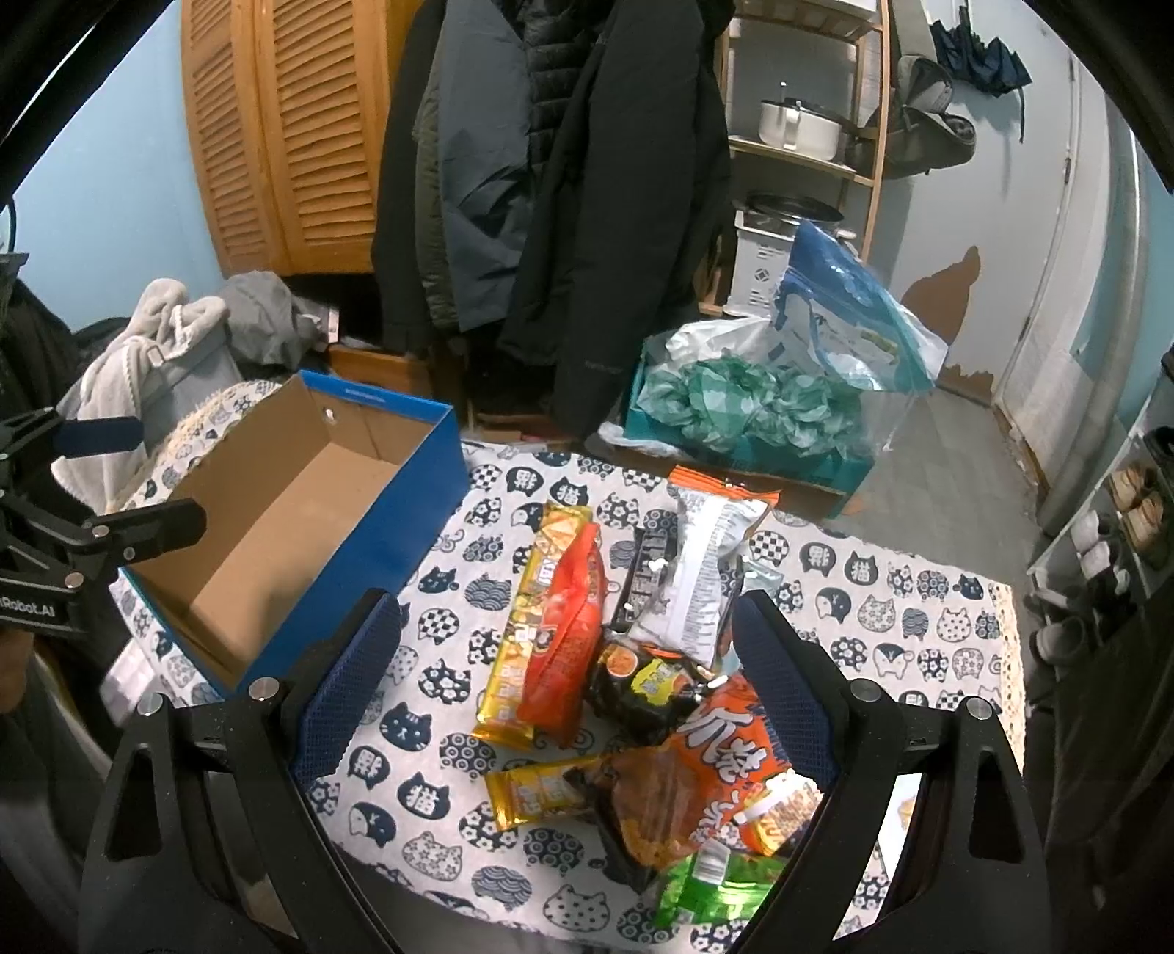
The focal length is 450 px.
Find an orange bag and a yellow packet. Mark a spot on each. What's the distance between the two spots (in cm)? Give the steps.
Orange bag: at (564, 650), depth ≈ 27.0 cm
Yellow packet: at (560, 525), depth ≈ 38.6 cm
Offset across the image ≈ 6.8 cm
Depth offset = 38.6 - 27.0 = 11.6 cm
Straight-line distance = √(offset across the image² + depth offset²) = √(6.8² + 11.6²) = 13.4 cm
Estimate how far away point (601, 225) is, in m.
0.458
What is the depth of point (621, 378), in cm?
54.8
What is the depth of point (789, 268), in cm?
43.3
